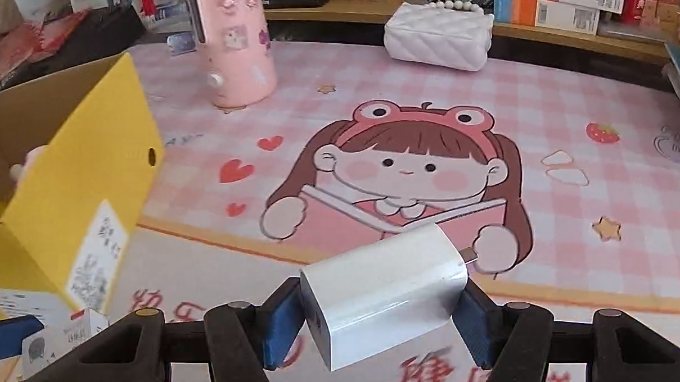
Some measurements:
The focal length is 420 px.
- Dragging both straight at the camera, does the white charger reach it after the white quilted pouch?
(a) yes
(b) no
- (b)
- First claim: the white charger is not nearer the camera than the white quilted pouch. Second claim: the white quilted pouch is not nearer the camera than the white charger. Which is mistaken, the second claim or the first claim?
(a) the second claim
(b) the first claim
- (b)
